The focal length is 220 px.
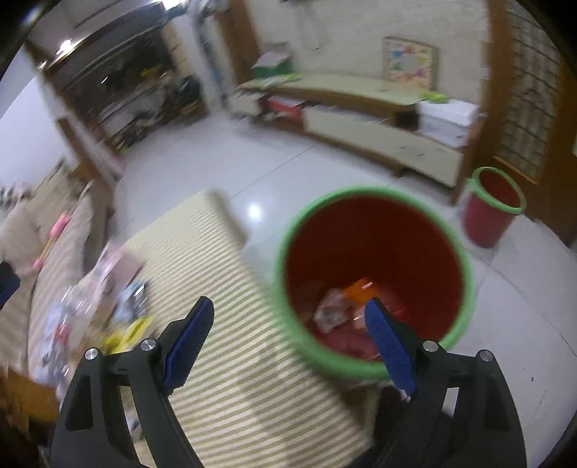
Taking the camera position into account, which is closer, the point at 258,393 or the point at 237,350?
the point at 258,393

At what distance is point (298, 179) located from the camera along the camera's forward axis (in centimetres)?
116.1

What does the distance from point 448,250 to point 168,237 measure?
1.560 ft

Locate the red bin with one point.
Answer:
(375,364)

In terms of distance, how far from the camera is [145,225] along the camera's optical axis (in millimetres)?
1261

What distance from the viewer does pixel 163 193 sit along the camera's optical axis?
1.462 meters

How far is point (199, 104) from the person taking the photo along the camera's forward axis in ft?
7.869

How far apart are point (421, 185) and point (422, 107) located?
400 millimetres

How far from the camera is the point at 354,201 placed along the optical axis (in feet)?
0.987

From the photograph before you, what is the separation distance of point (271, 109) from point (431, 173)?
3.917 feet

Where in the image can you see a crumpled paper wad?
(330, 310)

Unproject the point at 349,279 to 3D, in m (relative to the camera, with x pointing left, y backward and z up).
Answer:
(-0.115, -0.407, -0.072)

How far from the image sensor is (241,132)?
1782 mm

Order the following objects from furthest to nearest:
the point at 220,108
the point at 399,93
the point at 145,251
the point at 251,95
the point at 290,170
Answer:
the point at 220,108
the point at 251,95
the point at 290,170
the point at 399,93
the point at 145,251

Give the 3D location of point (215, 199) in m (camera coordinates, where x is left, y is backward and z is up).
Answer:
(0.157, -0.443, 0.088)

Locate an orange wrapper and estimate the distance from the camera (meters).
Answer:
(364, 288), 0.394 meters

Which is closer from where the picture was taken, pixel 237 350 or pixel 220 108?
pixel 237 350

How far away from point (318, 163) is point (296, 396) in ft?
3.918

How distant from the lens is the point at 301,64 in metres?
1.347

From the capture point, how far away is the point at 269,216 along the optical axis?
1.036 meters
